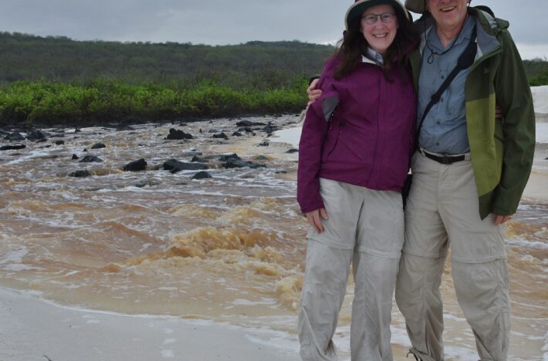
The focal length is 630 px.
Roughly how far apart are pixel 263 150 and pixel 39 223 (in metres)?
10.2

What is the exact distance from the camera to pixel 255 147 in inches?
749

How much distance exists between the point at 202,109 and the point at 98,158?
63.7ft

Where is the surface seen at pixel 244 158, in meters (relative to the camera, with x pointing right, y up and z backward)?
(-0.73, 0.56, -16.08)

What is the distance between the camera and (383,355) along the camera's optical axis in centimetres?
302

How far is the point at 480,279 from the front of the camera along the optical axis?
2848mm

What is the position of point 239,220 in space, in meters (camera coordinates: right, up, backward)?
(-0.46, -0.53, -8.46)

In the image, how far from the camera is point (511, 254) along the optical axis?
21.6ft

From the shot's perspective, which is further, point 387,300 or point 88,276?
point 88,276

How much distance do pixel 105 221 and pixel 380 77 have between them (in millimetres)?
6098

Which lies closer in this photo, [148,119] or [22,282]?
[22,282]

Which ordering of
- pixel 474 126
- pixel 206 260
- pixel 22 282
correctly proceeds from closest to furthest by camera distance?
pixel 474 126 < pixel 22 282 < pixel 206 260

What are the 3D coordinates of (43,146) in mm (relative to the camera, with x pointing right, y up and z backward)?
(-7208, 1079, -20308)

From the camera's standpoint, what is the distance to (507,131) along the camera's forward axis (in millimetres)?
2788

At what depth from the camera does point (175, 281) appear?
5.39 meters

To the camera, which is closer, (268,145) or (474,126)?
(474,126)

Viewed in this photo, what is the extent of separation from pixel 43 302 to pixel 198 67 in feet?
236

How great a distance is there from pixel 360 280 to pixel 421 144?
2.33ft

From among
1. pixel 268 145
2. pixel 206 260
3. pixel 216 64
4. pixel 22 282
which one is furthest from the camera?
pixel 216 64

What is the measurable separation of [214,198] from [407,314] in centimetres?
769

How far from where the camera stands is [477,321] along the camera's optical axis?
2903 mm

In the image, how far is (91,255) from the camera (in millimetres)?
6594

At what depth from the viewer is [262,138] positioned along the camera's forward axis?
73.1 ft
